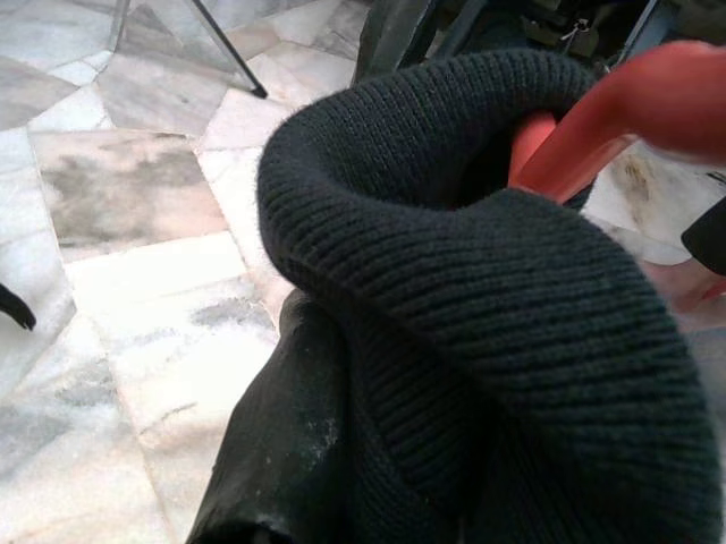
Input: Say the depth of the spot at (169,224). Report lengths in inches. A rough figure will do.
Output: Approximately 35 in
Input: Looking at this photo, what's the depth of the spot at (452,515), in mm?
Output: Approximately 55 mm
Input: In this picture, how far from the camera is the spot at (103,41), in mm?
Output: Approximately 1109 mm
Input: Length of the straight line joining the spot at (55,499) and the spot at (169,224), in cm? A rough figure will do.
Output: Approximately 49 cm
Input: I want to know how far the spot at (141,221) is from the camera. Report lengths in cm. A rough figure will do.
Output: Approximately 88 cm
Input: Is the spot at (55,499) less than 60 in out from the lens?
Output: Yes
